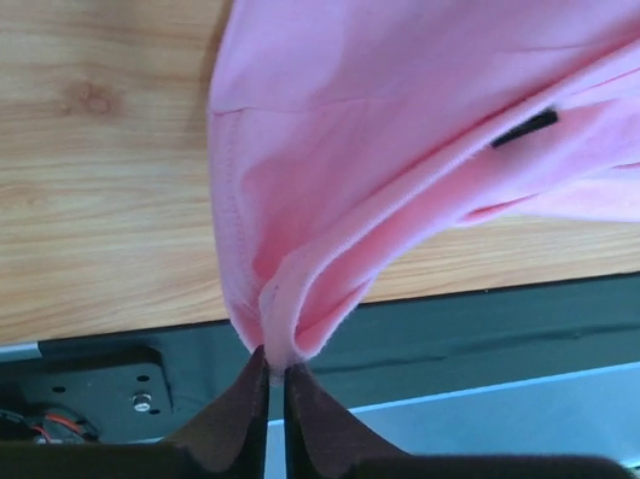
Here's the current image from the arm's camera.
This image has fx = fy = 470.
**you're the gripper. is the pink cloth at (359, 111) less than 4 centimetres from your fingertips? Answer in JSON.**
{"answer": false}

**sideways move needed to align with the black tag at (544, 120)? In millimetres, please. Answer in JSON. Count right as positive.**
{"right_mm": 87}

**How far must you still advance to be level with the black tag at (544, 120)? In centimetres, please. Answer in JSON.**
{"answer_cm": 6}

